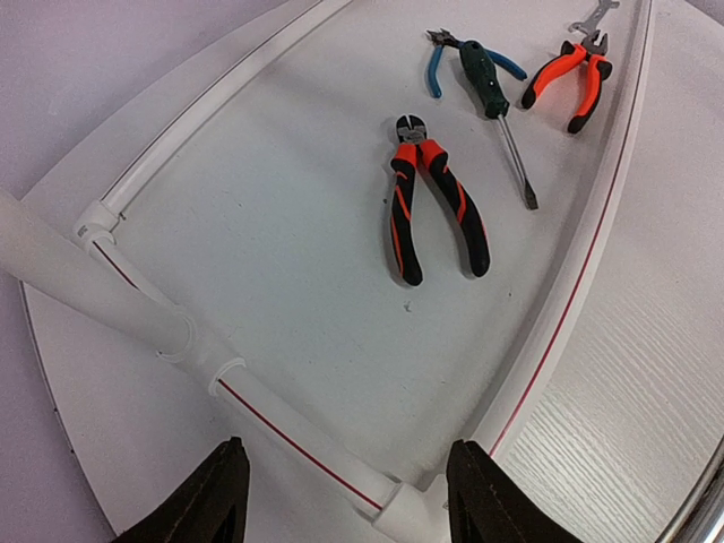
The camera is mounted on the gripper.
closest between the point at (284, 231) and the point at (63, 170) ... the point at (284, 231)
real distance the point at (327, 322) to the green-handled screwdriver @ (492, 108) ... 24 centimetres
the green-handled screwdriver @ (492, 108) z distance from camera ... 31 centimetres
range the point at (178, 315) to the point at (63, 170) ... 36 centimetres
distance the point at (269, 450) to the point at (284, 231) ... 17 centimetres
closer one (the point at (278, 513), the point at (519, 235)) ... the point at (278, 513)
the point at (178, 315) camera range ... 22 centimetres
